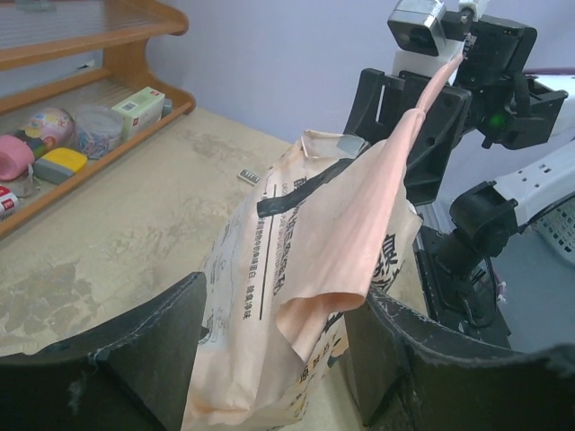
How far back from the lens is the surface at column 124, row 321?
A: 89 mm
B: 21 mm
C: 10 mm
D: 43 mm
A
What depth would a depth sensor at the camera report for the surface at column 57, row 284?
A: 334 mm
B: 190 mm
A
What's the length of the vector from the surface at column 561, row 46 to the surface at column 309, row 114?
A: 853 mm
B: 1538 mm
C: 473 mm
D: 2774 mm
C
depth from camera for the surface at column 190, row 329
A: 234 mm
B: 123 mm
B
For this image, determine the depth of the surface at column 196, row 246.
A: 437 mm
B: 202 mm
A
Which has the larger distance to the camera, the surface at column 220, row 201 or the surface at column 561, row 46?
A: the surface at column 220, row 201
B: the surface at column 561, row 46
B
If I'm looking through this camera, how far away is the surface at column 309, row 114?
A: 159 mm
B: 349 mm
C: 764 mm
C
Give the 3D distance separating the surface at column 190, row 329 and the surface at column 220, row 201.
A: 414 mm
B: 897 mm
A
